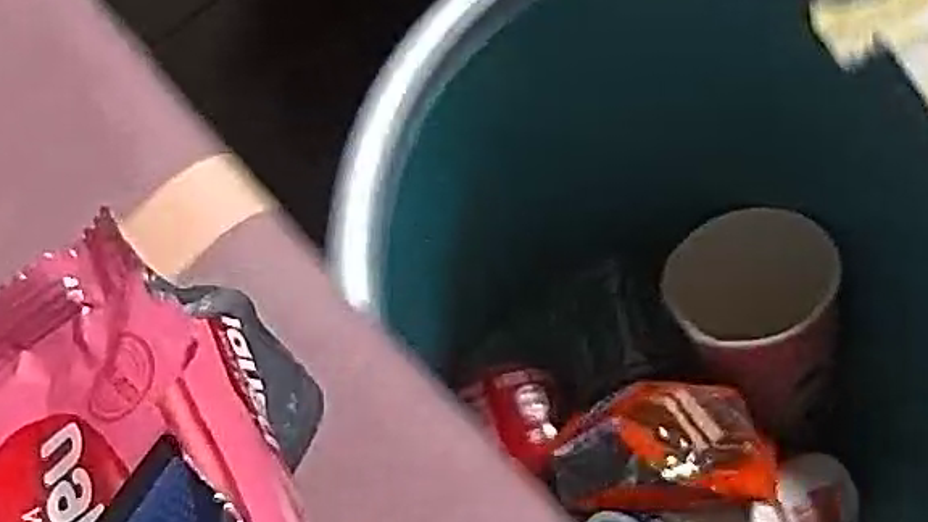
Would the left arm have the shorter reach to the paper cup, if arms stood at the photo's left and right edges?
no
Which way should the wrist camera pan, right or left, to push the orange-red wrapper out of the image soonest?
left
